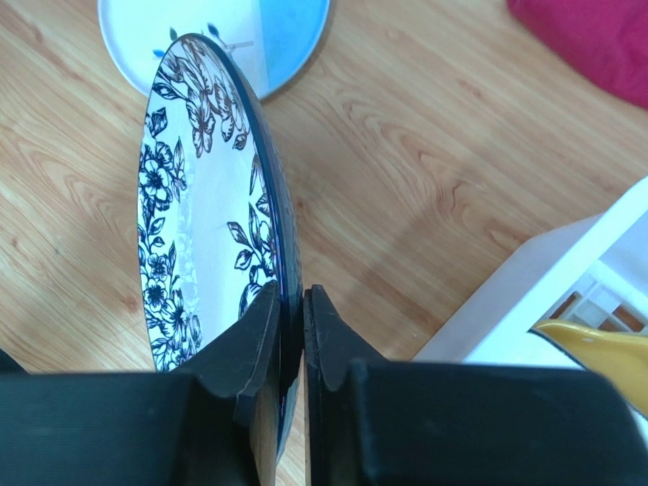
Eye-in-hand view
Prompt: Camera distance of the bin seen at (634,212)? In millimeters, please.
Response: Around 201 millimeters.

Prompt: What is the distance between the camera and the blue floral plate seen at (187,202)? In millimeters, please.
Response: Around 225 millimeters.

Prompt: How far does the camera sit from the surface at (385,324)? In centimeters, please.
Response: Around 37.2 centimeters.

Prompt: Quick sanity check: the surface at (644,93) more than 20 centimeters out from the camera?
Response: Yes.

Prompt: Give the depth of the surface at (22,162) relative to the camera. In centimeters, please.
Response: Around 39.1 centimeters.

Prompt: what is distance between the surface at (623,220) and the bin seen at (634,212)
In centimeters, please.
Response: Around 0.6 centimeters.

